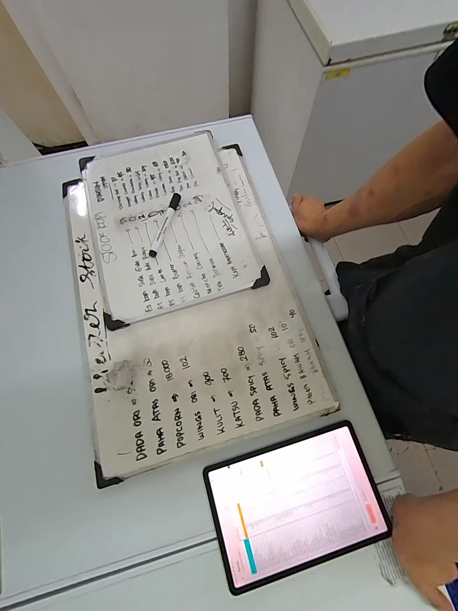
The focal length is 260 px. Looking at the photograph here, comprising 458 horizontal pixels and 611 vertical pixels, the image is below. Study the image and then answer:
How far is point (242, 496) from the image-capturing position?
39.6cm

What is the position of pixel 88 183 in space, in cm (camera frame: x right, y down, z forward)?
(-30.9, -26.7, 57.1)

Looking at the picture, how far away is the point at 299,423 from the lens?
1.404ft

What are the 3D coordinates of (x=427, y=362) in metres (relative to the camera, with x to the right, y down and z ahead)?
(0.261, 0.074, 0.343)

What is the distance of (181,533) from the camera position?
0.393 metres

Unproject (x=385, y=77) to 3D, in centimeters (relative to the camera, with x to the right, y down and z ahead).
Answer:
(52.5, -76.6, 87.5)

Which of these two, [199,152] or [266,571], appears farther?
[199,152]

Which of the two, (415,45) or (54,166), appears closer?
(54,166)

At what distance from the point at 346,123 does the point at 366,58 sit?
197 millimetres

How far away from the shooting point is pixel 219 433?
422 millimetres

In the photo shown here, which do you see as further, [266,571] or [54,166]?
[54,166]

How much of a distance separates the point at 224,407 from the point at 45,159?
696 millimetres

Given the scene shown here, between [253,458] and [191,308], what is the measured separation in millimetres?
269

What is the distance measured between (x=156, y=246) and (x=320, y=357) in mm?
374

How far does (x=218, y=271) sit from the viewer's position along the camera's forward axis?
502 mm

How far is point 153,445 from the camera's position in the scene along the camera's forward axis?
1.371 feet

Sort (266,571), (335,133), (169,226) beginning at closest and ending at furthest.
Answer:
(266,571), (169,226), (335,133)

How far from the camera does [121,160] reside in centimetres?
58.9

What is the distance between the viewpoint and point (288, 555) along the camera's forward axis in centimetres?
37.8

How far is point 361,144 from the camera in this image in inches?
42.32

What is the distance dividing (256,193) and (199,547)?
0.636m

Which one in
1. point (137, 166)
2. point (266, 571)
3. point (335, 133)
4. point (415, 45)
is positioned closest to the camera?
point (266, 571)

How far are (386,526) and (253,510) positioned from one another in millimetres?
201
